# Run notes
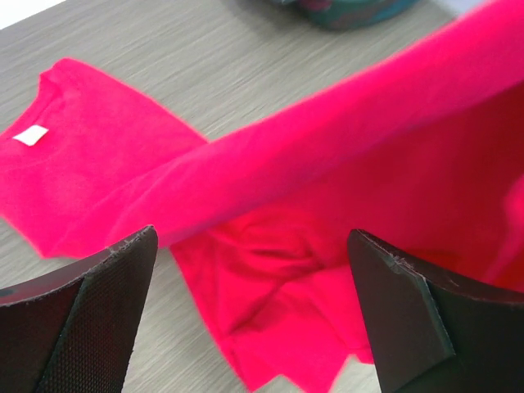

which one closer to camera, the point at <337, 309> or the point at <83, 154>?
The point at <337, 309>.

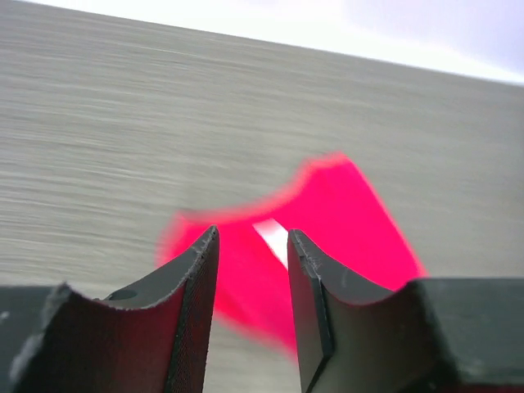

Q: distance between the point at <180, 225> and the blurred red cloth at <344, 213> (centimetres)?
About 16.6 cm.

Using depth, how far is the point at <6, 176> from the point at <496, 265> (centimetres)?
About 51.2 cm.

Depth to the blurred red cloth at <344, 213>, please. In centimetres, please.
About 33.3 cm.

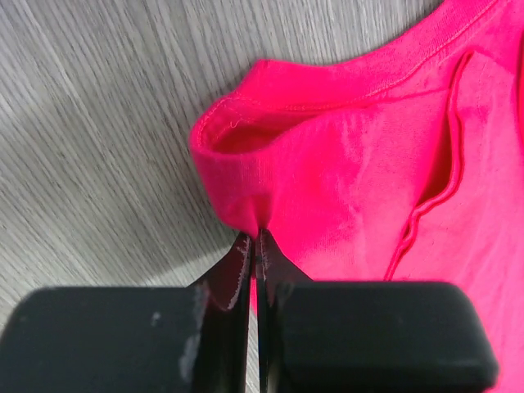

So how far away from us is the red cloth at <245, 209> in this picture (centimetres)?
About 14.0 cm.

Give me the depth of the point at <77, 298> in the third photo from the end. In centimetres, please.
About 8.3 cm.

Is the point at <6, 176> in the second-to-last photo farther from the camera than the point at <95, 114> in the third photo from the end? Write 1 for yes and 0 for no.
0

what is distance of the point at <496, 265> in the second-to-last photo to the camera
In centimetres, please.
About 33.9 cm.

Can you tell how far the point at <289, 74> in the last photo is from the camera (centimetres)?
About 13.4 cm.

